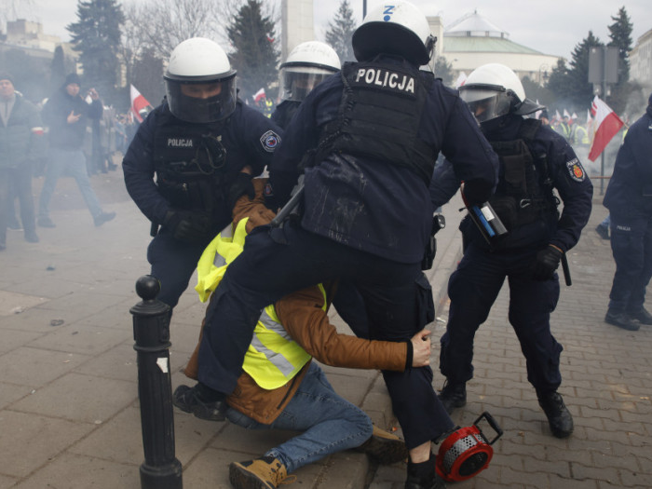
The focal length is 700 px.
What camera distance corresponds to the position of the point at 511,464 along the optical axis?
3.48 meters

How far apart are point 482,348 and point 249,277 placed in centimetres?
296

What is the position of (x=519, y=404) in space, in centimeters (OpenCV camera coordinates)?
(116, 96, 422)

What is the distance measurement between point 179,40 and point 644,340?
36603mm

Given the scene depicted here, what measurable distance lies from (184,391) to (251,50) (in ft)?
124

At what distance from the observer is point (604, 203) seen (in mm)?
6111

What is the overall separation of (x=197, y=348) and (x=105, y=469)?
63 centimetres

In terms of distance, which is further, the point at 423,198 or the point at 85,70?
the point at 85,70

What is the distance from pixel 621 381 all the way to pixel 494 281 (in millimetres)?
1448

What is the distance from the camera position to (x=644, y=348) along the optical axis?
17.6 feet

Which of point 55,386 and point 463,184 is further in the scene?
point 55,386

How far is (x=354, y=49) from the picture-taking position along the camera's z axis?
2799 millimetres

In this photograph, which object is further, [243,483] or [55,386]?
[55,386]

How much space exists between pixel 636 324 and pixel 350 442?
12.5 feet

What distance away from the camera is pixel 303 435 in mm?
3021

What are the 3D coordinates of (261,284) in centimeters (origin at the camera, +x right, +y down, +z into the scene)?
(-26, 16, 283)

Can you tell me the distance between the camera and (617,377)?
4.69m

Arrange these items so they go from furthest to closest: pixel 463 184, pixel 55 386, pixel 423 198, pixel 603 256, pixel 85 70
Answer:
1. pixel 85 70
2. pixel 603 256
3. pixel 55 386
4. pixel 463 184
5. pixel 423 198

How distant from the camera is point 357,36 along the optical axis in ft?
9.21

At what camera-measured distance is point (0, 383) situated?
3903mm

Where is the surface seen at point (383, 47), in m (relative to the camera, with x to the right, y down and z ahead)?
(0.22, -0.76, 2.73)

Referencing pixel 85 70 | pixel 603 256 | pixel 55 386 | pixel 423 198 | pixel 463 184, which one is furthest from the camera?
pixel 85 70

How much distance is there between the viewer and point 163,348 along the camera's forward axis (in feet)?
8.44
